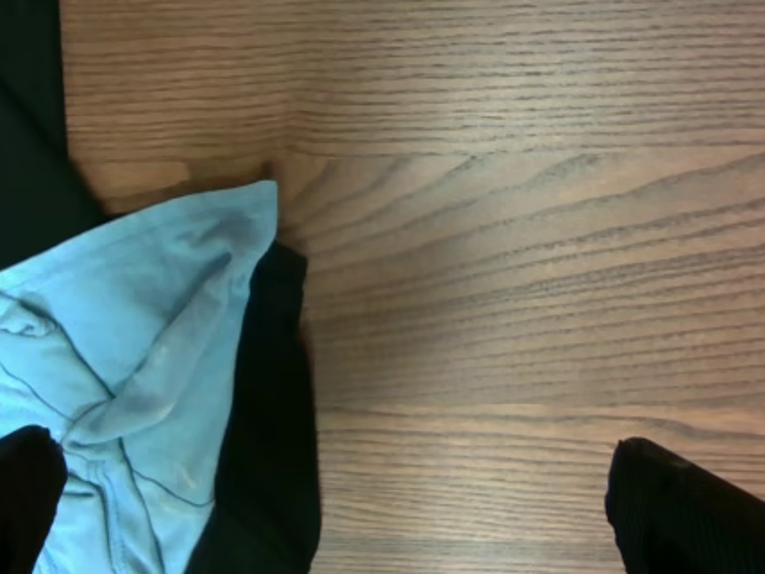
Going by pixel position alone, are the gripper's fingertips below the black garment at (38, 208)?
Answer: yes
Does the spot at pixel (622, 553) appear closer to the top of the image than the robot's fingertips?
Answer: no
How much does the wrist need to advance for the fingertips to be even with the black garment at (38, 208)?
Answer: roughly 18cm
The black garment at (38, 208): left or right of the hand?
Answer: left
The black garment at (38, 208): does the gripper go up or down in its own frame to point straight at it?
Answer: down
